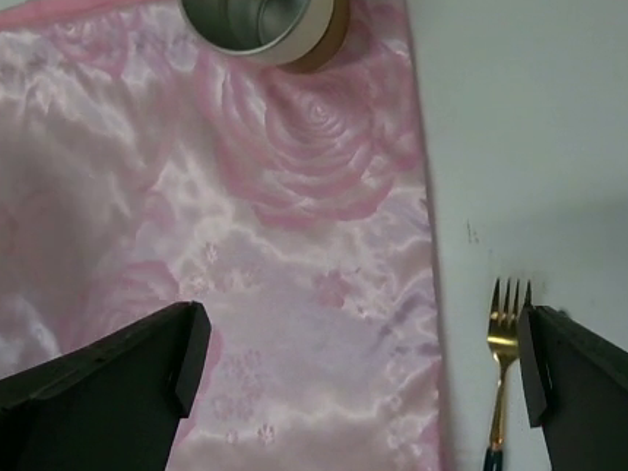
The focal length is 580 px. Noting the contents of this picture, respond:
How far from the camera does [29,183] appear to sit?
1.489ft

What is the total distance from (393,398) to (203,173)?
19.4cm

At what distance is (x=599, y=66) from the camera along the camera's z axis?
309 millimetres

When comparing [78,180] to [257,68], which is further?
[78,180]

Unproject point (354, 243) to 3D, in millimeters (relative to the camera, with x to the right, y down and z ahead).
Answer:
(26, 5, 362)

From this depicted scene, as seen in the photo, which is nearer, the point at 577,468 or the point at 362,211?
the point at 577,468

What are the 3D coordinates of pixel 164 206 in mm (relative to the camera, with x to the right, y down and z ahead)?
(-102, -20, 412)

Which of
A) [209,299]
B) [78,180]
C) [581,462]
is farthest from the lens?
[78,180]

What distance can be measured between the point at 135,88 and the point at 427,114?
0.204 meters

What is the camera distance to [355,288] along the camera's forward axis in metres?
0.363

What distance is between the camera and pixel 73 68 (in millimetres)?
426

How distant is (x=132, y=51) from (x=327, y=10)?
0.160 metres

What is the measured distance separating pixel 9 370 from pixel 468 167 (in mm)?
386

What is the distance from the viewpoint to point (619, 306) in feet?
1.021

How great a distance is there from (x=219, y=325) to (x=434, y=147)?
189 mm

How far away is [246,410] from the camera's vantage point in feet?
1.311

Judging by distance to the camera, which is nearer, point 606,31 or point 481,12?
point 606,31

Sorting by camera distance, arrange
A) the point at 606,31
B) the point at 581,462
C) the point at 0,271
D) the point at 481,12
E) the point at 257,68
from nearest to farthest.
the point at 581,462 < the point at 606,31 < the point at 481,12 < the point at 257,68 < the point at 0,271

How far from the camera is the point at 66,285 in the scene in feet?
1.467

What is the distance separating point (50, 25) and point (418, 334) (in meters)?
0.332

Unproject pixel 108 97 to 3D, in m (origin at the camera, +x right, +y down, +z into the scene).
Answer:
(-0.142, -0.096, 0.420)

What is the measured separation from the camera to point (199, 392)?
414mm

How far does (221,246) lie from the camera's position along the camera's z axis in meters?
0.398
